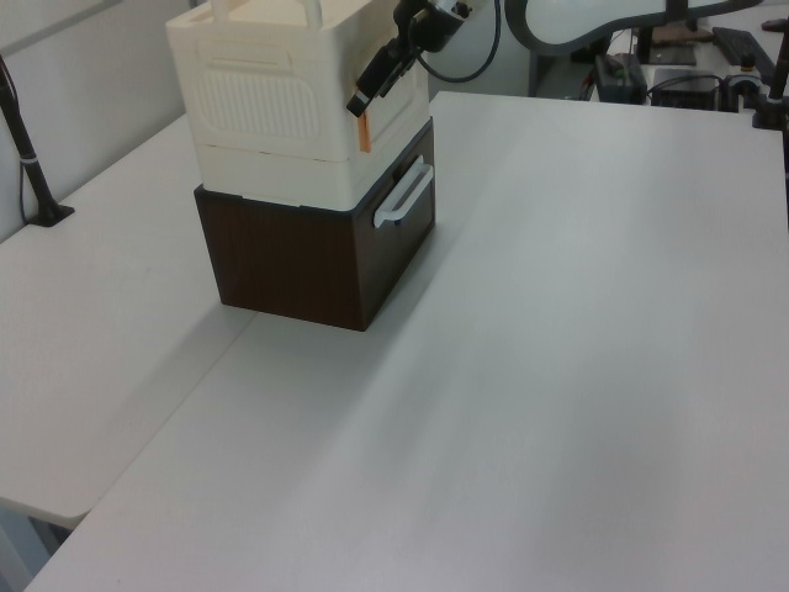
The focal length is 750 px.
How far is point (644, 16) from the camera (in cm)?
74.7
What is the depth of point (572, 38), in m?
0.761
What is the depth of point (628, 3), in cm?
73.7
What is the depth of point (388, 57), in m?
0.876
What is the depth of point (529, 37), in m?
0.770
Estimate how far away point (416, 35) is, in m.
0.881
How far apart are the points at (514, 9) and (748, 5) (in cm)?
22.8
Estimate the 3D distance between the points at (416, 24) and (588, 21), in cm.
21.5
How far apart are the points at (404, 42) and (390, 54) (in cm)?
2.9
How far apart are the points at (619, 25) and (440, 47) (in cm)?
22.7
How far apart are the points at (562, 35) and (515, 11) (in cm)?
5.3
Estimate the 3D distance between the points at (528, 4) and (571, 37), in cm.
5.6
